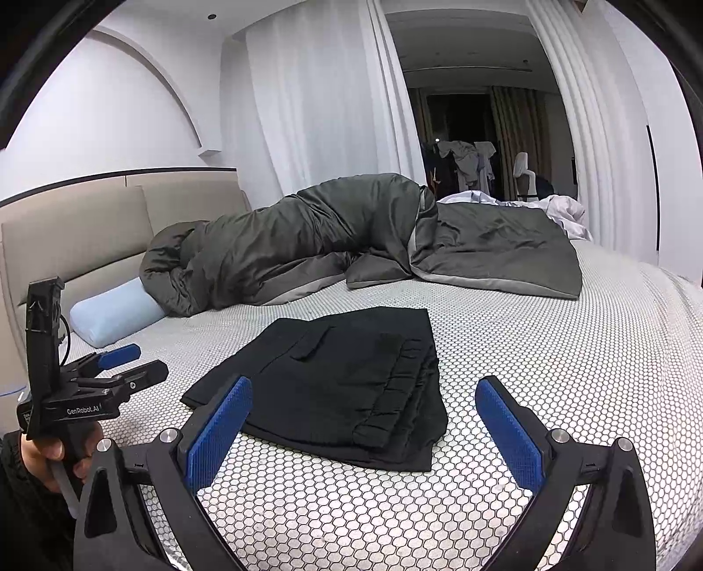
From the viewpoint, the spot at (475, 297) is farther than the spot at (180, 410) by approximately 0.24 m.
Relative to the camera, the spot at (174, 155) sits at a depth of 1.55 m.
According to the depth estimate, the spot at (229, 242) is 0.80 m from the camera.
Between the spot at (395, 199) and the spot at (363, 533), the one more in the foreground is the spot at (363, 533).
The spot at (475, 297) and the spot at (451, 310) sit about 0.08 m from each other.
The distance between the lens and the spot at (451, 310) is 0.52 m.
